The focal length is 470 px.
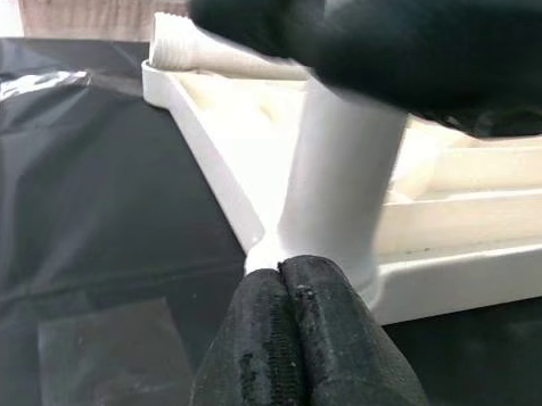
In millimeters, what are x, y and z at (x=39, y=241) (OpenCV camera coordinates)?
(-108, 18, 210)

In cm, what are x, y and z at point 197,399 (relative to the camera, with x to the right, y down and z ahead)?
(-1.0, 2.8, 6.3)

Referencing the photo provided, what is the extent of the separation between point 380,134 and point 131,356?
11.3 cm

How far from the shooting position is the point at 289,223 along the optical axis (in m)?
0.167

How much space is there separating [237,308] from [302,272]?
0.044ft

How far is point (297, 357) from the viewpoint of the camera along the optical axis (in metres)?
0.064

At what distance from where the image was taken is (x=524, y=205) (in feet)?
0.734

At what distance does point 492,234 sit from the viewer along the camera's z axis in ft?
0.734

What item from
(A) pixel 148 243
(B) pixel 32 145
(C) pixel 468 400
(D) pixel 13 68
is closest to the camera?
(C) pixel 468 400

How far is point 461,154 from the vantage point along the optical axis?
0.908ft

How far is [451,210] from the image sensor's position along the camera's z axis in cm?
20.7

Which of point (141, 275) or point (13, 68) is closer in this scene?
point (141, 275)

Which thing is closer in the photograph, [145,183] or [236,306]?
[236,306]

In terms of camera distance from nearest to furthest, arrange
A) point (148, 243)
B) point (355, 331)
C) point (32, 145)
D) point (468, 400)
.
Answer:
point (355, 331) < point (468, 400) < point (148, 243) < point (32, 145)

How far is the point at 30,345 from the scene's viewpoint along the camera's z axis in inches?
6.19

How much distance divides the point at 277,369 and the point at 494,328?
175 mm

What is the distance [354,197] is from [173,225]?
117mm

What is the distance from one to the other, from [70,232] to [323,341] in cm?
18.7

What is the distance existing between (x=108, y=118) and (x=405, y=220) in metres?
0.230

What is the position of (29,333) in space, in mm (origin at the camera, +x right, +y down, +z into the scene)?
(-88, 48, 162)

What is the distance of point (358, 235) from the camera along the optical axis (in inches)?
6.26

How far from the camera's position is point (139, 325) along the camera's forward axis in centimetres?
17.3

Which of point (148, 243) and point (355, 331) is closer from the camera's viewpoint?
point (355, 331)
